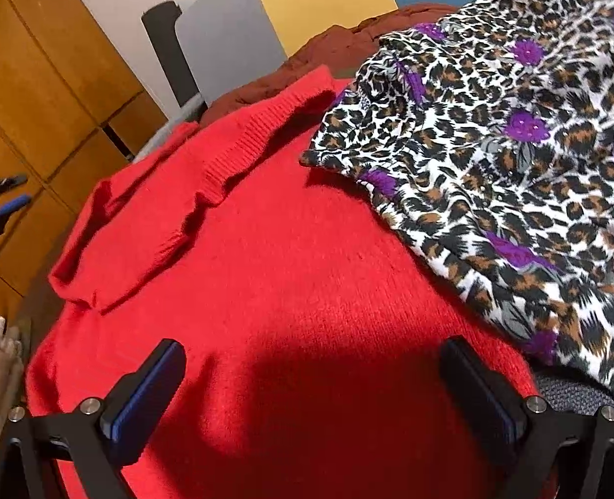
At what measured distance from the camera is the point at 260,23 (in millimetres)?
733

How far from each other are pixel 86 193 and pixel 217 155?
1122mm

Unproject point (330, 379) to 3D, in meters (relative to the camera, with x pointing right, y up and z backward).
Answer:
(0.009, -0.051, -0.112)

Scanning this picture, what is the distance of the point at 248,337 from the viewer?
0.142m

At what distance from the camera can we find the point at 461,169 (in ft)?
0.452

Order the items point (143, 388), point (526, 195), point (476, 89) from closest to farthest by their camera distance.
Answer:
point (143, 388)
point (526, 195)
point (476, 89)

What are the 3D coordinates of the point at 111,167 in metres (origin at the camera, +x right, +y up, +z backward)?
(-0.846, 0.354, -1.093)

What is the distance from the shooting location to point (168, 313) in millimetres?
181

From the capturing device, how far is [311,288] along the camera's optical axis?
5.66 inches

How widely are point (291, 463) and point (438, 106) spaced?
20.2 cm

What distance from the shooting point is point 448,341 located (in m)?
0.091

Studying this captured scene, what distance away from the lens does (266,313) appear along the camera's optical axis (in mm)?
146

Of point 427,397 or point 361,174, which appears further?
point 361,174

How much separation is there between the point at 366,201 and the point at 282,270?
0.058 metres

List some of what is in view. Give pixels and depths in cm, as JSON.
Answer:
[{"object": "brown garment", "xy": [327, 46], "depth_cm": 51.1}, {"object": "red sweater", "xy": [263, 249], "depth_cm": 17.6}, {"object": "leopard-print garment", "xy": [560, 140], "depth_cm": 10.1}]

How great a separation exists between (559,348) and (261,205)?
7.19 inches

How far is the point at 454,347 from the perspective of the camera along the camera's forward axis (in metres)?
0.088
